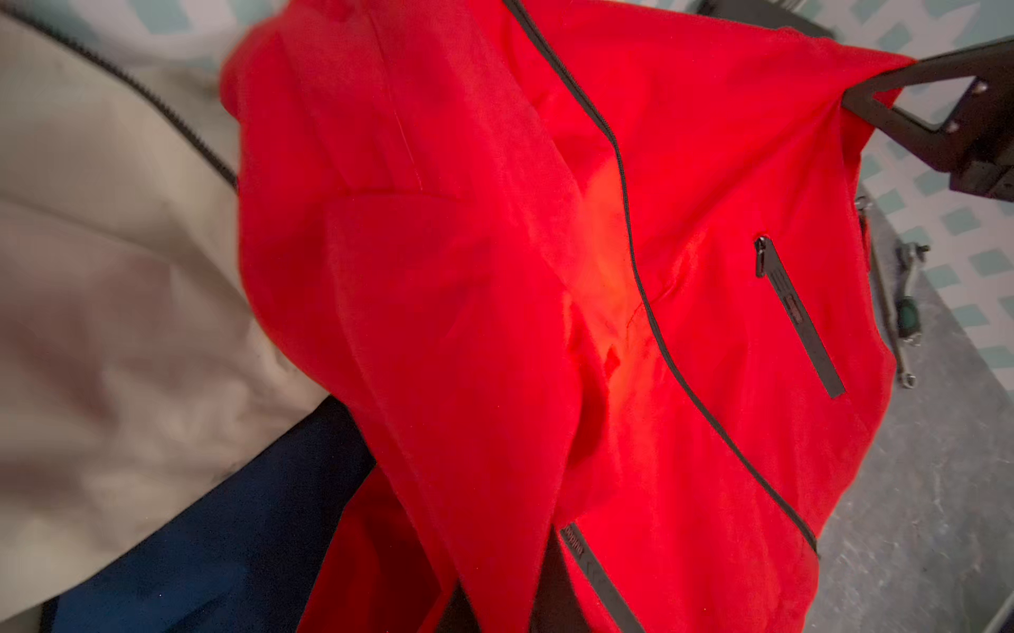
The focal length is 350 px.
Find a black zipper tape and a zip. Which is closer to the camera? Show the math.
Black zipper tape: at (565, 77), depth ≈ 17.5 cm
Zip: at (769, 262), depth ≈ 24.7 cm
Depths: 17.5 < 24.7
Closer to the camera: black zipper tape
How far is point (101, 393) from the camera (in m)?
0.165
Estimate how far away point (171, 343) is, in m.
0.195
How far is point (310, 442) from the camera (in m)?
0.229
